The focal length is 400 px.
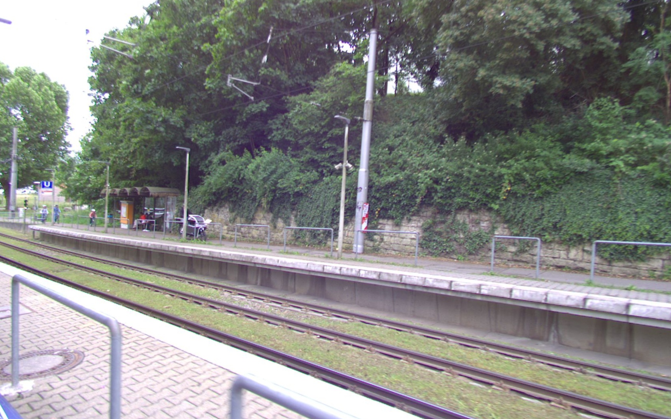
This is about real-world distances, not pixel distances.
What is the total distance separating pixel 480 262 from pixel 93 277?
1394 cm

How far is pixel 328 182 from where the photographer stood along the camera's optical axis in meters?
15.9

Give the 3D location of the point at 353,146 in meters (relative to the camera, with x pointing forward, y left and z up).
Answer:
(16.54, -0.73, 2.54)

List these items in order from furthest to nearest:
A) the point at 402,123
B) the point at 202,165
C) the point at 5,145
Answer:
the point at 5,145
the point at 202,165
the point at 402,123

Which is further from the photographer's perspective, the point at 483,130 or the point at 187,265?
the point at 187,265

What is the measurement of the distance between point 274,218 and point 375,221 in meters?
5.24

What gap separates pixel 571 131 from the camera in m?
11.3

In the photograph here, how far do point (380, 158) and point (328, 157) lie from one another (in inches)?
99.1

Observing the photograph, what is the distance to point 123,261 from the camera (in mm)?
20304

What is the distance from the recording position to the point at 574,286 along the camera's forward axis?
847cm

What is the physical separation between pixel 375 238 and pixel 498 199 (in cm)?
428

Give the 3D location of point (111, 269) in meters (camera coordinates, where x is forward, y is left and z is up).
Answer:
(17.11, 9.85, -2.56)

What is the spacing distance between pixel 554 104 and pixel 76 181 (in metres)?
39.6

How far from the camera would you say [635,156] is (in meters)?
11.1

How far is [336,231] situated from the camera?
15267 millimetres

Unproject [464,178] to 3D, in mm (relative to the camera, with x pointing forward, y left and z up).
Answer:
(12333, -3904, 909)

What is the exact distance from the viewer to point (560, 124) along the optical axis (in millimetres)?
12150

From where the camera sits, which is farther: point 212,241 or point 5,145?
point 5,145

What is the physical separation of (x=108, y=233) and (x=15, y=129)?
34.1 meters

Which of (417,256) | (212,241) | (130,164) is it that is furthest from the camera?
(130,164)

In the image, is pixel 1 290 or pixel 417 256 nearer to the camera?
pixel 1 290

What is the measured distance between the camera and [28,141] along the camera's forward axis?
55308 mm

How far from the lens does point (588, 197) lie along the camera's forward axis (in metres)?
10.3
